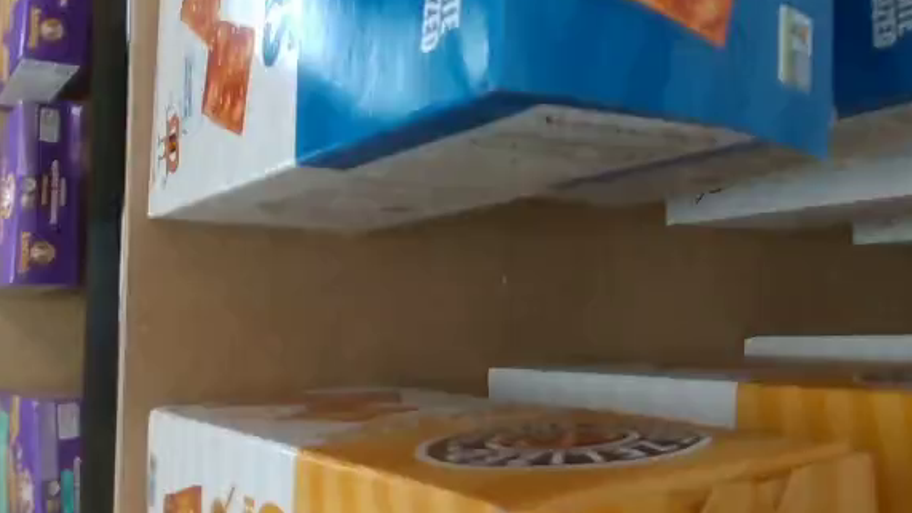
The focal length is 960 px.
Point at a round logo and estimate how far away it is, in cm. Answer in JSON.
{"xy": [524, 445], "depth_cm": 17.6}
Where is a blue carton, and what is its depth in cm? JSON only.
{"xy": [446, 10], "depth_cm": 15.4}
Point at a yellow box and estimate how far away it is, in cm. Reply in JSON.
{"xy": [409, 481], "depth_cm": 15.5}
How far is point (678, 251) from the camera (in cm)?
43.9
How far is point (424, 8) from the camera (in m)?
0.161
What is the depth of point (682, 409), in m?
0.282
